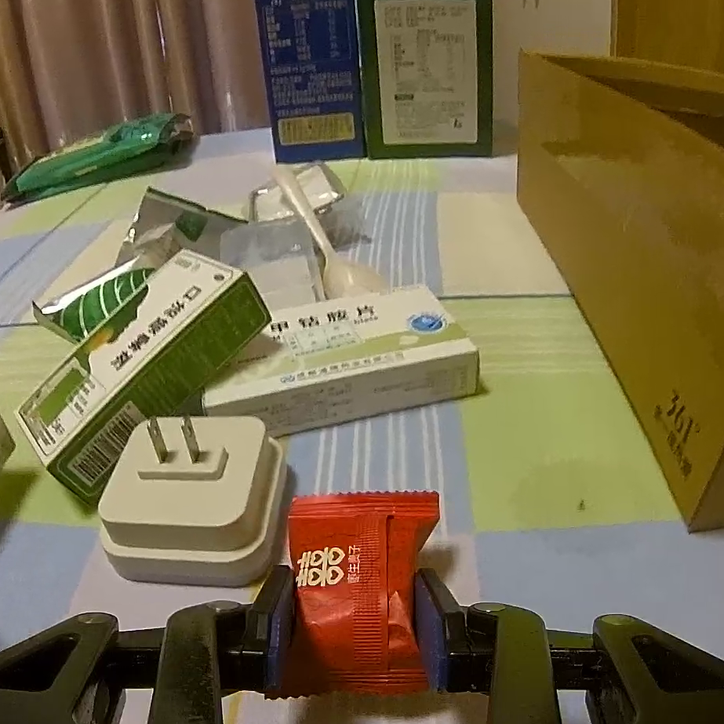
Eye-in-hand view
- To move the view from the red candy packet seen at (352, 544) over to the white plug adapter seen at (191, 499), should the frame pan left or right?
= left
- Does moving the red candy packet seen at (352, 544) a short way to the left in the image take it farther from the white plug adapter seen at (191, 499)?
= no
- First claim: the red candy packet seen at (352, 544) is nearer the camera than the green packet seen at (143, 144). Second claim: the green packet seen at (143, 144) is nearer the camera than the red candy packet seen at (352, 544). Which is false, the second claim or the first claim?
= the second claim
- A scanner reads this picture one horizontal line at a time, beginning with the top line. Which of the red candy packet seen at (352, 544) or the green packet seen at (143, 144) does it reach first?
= the green packet
